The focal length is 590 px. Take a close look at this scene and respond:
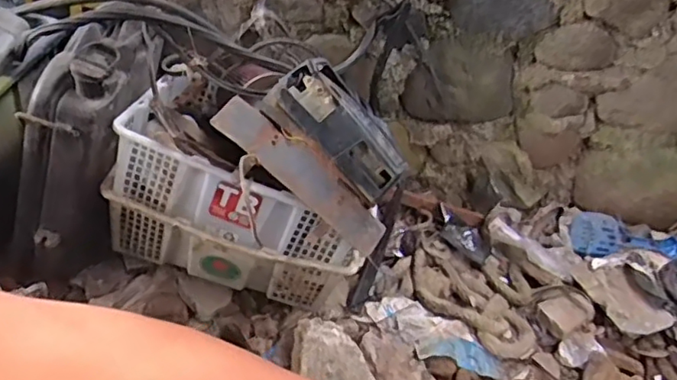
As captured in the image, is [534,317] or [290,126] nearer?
[290,126]

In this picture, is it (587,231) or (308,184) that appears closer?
(308,184)

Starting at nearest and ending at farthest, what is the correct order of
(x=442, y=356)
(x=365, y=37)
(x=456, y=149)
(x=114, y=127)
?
(x=114, y=127) → (x=442, y=356) → (x=365, y=37) → (x=456, y=149)

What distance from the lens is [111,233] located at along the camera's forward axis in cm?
108.4

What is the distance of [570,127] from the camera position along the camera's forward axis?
135.0cm

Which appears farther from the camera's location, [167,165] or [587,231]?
[587,231]

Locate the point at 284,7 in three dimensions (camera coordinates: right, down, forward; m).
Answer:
(-0.118, -0.395, 1.260)

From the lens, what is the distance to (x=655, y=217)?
139.6 cm

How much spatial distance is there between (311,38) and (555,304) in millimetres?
757

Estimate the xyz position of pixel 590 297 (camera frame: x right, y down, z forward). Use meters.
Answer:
(0.517, 0.222, 1.267)

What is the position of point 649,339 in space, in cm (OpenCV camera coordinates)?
(60.7, 29.1, 121.3)

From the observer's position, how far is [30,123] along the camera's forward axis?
0.904 metres

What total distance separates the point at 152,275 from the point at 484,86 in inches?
31.95

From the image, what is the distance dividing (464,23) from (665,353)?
76.5 centimetres

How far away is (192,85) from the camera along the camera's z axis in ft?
3.932

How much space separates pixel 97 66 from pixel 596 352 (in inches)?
40.59

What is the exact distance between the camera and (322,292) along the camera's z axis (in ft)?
3.693

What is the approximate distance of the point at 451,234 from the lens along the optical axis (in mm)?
1365

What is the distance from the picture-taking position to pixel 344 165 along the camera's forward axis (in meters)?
1.012

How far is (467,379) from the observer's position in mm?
1113

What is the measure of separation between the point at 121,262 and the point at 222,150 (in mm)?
338

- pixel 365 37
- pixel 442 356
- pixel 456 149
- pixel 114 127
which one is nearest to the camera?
pixel 114 127

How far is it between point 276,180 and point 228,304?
13.20 inches
